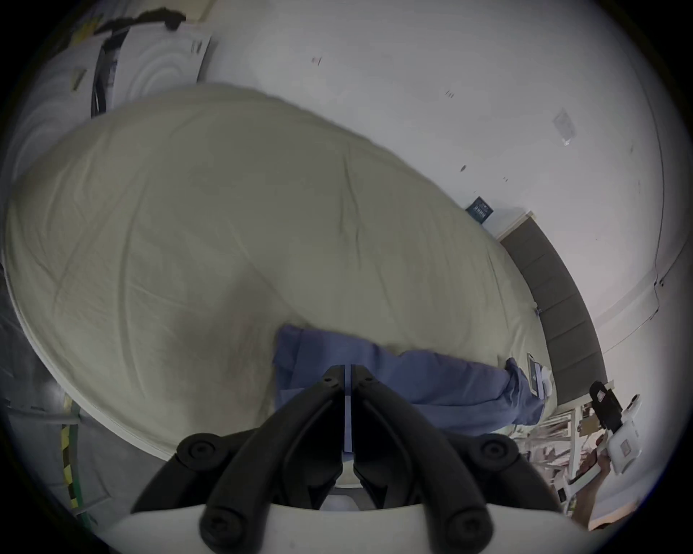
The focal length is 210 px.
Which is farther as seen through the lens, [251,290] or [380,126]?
[380,126]

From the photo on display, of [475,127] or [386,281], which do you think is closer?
[386,281]

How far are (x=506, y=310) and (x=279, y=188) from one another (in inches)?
28.79

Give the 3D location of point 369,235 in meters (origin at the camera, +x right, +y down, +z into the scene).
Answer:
(0.037, -0.069, 0.327)

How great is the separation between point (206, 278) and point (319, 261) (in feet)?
0.437

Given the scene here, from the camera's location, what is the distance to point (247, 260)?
203 millimetres

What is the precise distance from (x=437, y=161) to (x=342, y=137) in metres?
0.746

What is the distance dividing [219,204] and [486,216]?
1501 mm

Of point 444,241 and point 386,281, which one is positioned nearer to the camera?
point 386,281

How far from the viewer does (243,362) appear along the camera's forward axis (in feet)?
0.513

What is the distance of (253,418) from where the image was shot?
0.446 ft

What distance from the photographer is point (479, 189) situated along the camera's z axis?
1032mm

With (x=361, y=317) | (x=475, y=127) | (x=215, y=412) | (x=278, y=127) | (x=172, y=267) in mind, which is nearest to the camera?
(x=215, y=412)

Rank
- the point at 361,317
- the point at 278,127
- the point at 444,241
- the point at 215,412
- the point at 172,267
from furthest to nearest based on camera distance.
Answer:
the point at 444,241 > the point at 278,127 > the point at 361,317 > the point at 172,267 > the point at 215,412

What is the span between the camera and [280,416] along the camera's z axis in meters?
0.061

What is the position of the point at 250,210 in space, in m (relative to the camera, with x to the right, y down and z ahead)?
(-0.123, -0.086, 0.233)

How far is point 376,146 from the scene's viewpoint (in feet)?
2.006

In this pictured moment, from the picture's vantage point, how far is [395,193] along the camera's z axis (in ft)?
1.520

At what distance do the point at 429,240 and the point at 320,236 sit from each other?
27.7cm

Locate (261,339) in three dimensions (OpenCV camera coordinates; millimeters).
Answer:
(-79, 57, 175)

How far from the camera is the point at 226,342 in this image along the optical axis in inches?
6.15

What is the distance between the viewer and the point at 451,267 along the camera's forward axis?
0.436 metres

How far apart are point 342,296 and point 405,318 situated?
4.07 inches
